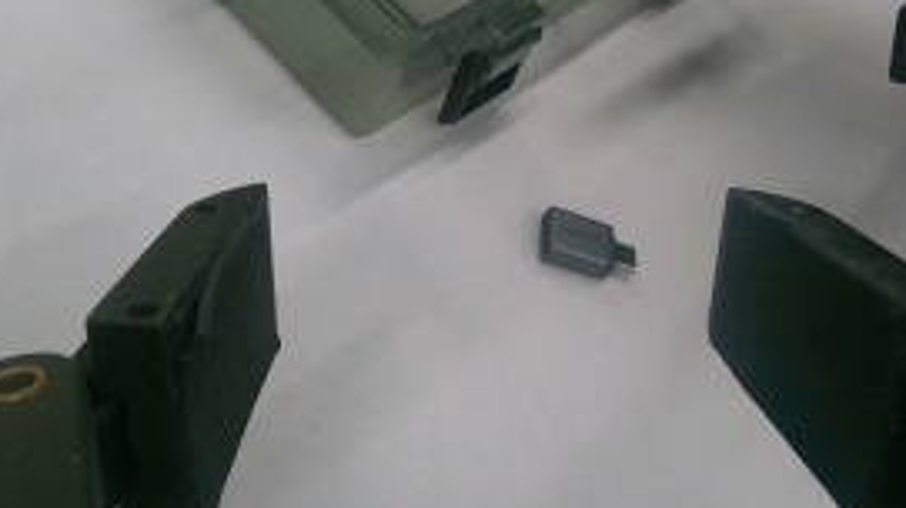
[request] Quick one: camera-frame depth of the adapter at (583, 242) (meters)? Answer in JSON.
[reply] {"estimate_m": 0.188}
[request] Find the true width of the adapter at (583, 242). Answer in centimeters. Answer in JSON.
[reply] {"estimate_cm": 1.5}
